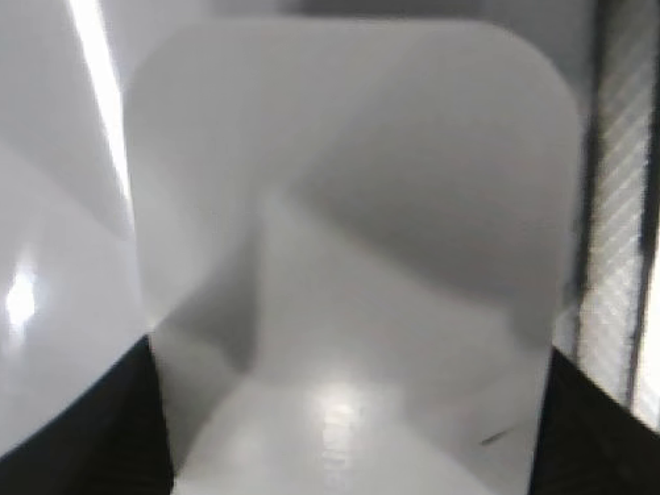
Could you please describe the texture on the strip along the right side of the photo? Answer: A fine woven or ribbed pattern
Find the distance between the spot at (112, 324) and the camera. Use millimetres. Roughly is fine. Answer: The depth is 168 millimeters.
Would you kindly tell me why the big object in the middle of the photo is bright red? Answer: The big object in the middle is actually pale grey or whitish, not bright red.
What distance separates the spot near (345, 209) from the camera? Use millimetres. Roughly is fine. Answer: I'd say 92 millimeters.
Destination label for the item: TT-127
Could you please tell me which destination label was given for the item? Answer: TT-127
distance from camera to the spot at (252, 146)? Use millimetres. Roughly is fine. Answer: 90 millimeters.
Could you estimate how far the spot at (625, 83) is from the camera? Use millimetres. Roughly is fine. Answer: Estimated at 109 millimeters.
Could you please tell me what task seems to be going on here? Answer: The gripper seems to be holding or reaching for a pale, rounded-cornered object very close to the camera, though the exact task is unclear.
